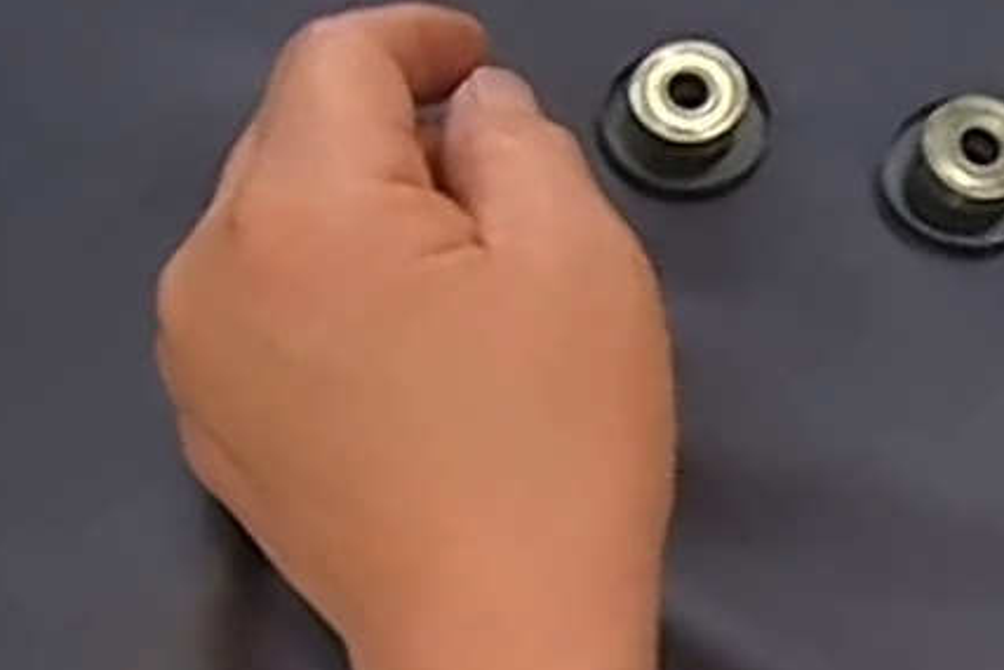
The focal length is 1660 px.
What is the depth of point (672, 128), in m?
0.314
